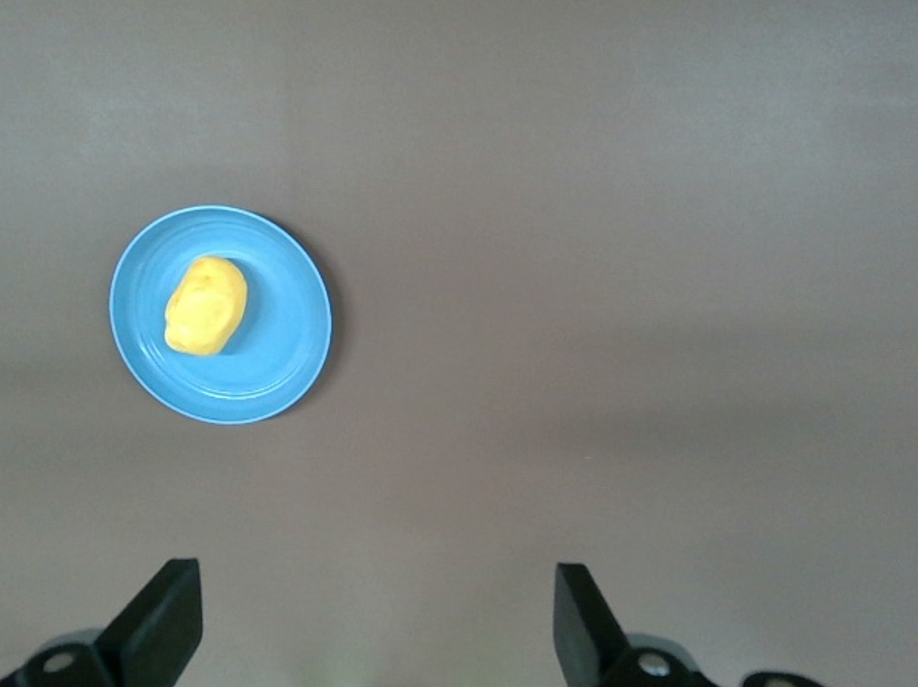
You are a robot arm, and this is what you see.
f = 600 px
Measured at the fingertips, my distance to the plate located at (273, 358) is 418 mm.
